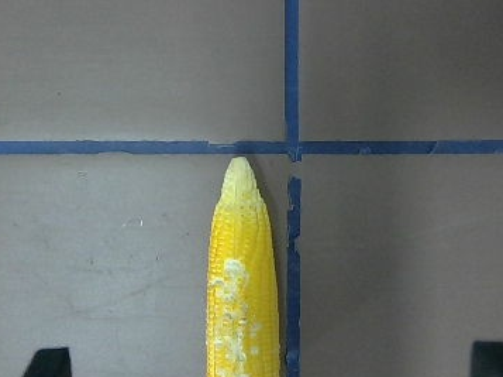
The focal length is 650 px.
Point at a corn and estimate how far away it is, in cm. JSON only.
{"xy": [241, 314], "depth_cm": 44.6}
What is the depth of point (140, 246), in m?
0.489
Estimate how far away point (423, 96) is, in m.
0.479
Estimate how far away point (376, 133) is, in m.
0.482
